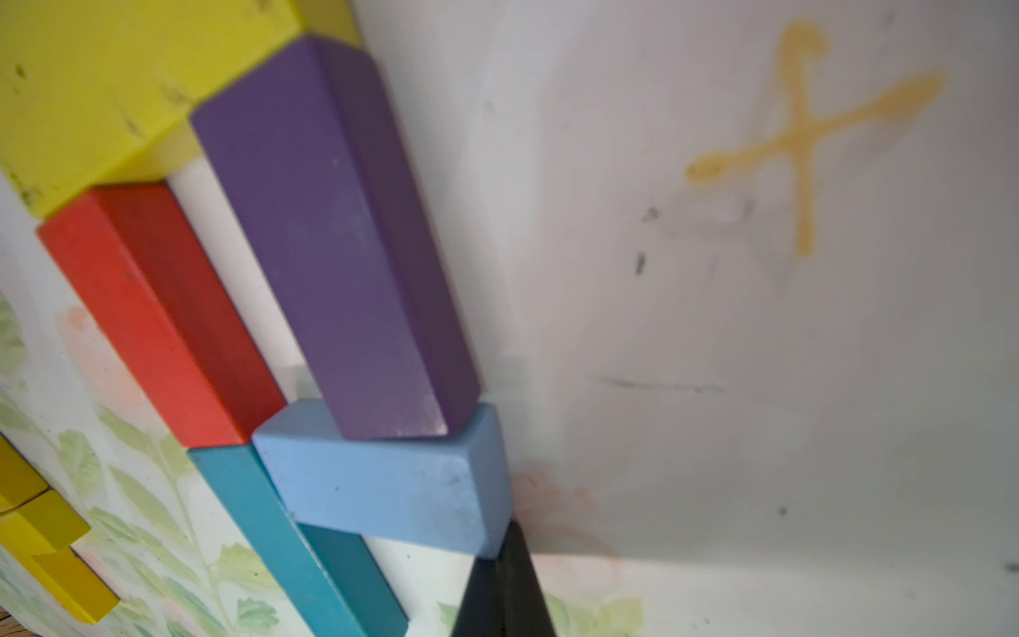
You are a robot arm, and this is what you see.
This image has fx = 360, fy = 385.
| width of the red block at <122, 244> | 1.2in |
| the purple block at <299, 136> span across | 1.2in |
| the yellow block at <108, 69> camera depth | 2.3in |
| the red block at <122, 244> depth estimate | 2.9in |
